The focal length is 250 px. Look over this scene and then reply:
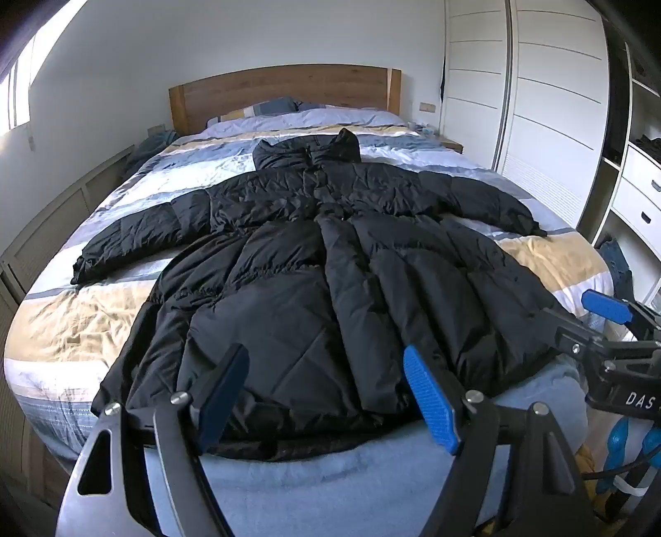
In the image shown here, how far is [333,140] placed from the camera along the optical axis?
2.528 feet

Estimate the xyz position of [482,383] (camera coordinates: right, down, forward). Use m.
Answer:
(0.158, 0.109, 0.211)

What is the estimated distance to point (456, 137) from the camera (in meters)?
1.989

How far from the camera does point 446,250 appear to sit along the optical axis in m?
0.348

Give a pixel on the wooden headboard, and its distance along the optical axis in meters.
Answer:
(285, 91), 1.637 meters

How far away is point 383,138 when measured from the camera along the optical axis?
4.055 feet

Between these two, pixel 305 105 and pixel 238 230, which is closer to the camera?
pixel 238 230

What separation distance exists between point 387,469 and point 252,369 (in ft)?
0.501

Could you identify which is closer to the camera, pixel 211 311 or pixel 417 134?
pixel 211 311

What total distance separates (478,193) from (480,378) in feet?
1.694

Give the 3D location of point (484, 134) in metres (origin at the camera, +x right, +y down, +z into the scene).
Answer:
(1.322, -1.215, 1.616)

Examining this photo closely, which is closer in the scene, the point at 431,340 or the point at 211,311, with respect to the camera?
the point at 431,340

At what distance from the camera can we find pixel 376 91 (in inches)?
70.19

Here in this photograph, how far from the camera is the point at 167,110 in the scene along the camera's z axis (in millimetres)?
1413

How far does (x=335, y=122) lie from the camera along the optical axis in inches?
60.99

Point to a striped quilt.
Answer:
(83, 314)

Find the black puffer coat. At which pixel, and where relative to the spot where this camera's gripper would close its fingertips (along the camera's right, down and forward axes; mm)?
(331, 264), offset (3, -49, 160)

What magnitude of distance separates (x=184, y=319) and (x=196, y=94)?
2095 mm

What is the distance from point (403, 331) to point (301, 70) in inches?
86.60

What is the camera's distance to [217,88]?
145.8 cm
